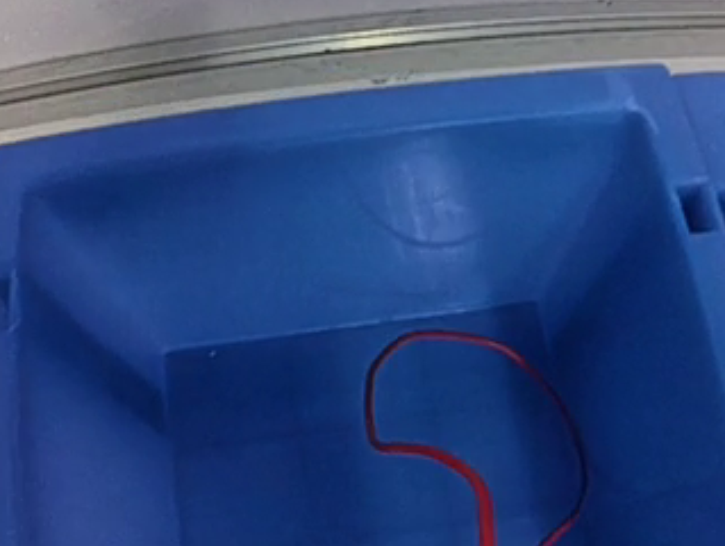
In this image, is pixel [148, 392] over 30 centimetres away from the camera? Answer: no
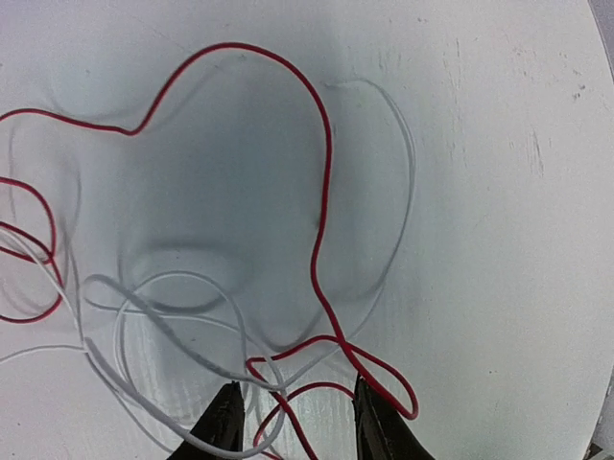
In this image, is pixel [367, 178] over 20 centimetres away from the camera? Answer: no
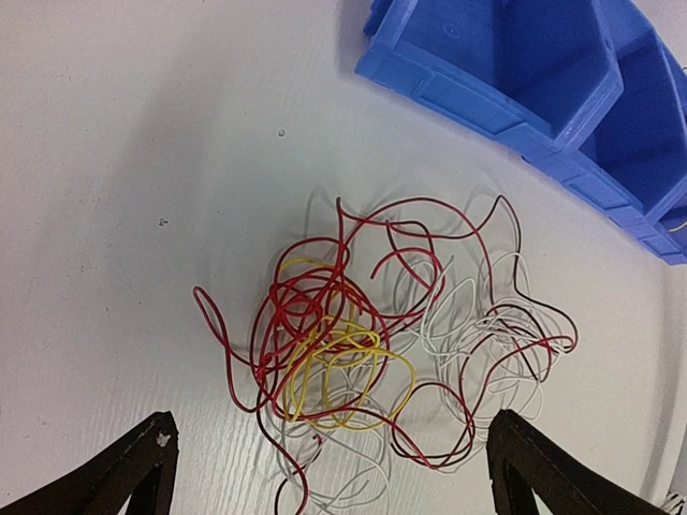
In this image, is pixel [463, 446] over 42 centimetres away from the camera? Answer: no
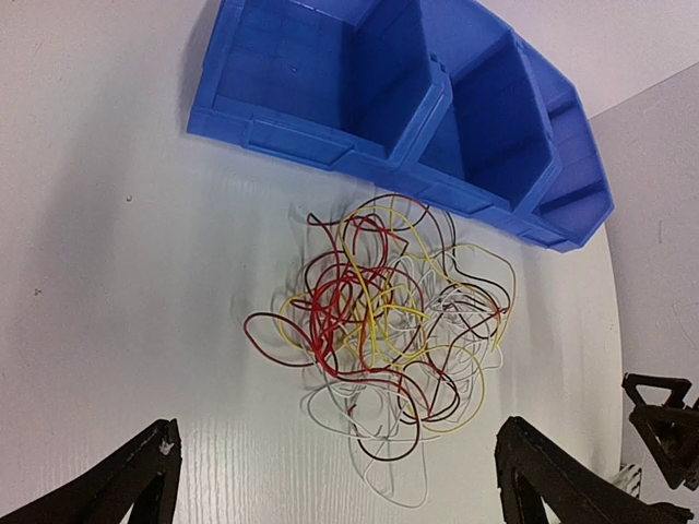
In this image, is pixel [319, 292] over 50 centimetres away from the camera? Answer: no
